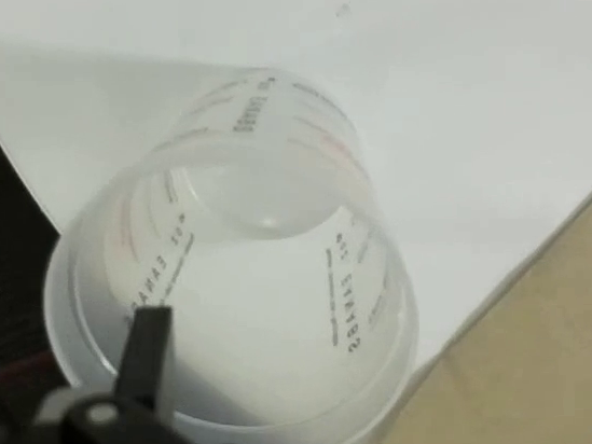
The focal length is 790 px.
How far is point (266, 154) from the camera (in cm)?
18.3
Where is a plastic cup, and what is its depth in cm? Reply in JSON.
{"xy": [232, 232], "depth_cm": 30.3}
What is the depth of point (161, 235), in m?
0.27
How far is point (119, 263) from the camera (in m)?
0.23
